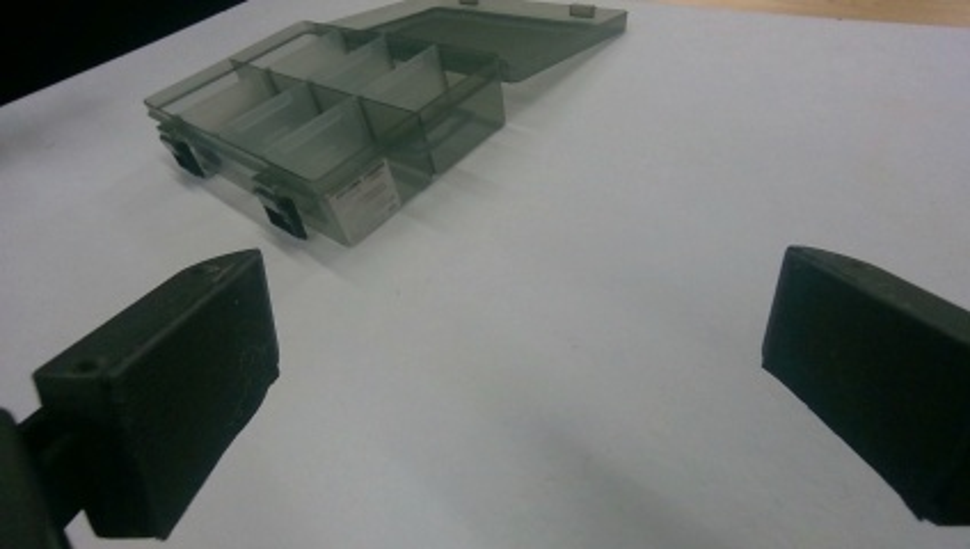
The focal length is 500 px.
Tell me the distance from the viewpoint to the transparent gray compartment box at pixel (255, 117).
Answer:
27.6 cm
